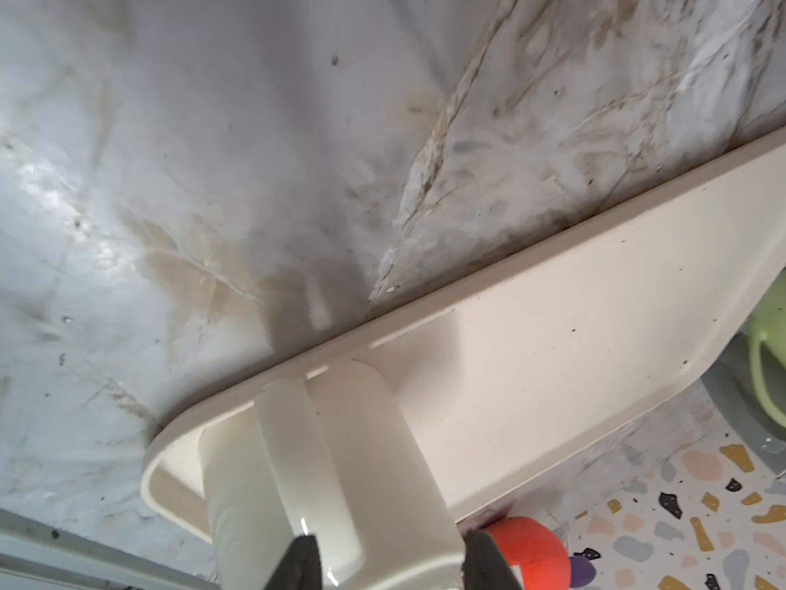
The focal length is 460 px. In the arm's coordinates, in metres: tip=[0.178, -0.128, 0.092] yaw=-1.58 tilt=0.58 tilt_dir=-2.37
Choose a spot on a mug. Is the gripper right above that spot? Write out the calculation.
Mug: at (368, 457)
Where the gripper would land: (276, 267)
Gap right in the picture ≈ 0.010 m
Gap up in the picture ≈ -0.047 m
Picture right, in the arm's axes = (cos(yaw), sin(yaw)) = (cos(-1.58), sin(-1.58)) = (-0.009, -1.000)
Picture up, in the arm's axes = (-sin(yaw), cos(yaw)) = (1.000, -0.009)
Move = gap right × picture right + gap up × picture up = 0.010 × (-0.009, -1.000) + (-0.047) × (1.000, -0.009) = (-0.047, -0.010) m
Target = tip + move = (0.178, -0.128) + (-0.047, -0.010) = (0.131, -0.138) m
Length of the move = √((-0.047)² + (-0.010)²) = 0.048 m
Lined up (within 0.02 m)? 0.048 ≥ 0.02, so no
